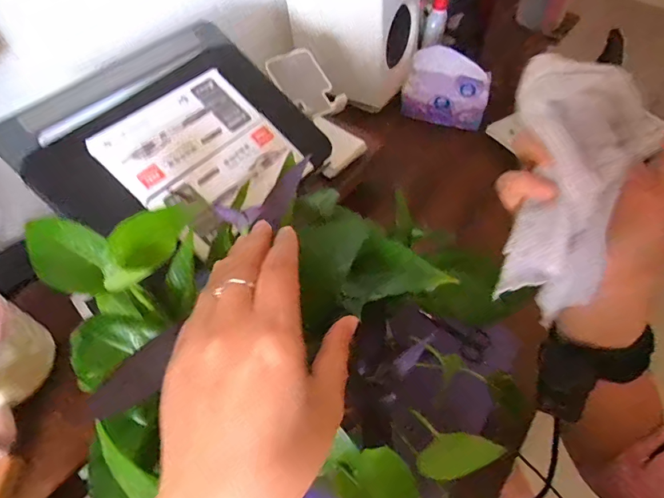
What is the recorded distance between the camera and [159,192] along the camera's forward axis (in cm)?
37.7

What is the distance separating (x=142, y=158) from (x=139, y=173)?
15 mm

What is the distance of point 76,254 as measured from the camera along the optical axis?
0.910ft

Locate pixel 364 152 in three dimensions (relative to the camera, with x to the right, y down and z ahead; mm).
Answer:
(45, -133, 583)

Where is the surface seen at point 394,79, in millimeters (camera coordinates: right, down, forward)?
(101, -273, 676)

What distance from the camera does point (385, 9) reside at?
595mm

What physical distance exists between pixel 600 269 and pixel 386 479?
17.9 cm

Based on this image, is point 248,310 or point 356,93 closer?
point 248,310

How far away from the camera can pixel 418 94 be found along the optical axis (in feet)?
2.25

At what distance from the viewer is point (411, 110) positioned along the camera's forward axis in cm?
72.0

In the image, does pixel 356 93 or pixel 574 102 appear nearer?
pixel 574 102

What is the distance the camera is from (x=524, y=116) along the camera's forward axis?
231mm

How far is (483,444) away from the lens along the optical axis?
0.771ft

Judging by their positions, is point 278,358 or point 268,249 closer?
point 278,358

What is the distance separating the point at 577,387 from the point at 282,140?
34.3 centimetres

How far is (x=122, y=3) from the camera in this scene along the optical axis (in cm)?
62.3

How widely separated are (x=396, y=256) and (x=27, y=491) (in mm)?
369

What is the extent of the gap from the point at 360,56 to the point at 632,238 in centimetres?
52.6

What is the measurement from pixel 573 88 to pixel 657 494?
291 millimetres

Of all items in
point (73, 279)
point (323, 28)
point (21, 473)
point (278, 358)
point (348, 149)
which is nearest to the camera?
point (278, 358)

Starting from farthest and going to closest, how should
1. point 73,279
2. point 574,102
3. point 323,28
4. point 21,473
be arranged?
point 323,28, point 21,473, point 73,279, point 574,102

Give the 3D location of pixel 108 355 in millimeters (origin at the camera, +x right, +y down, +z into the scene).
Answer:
(-143, 69, 270)

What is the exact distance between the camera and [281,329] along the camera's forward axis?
0.18 metres
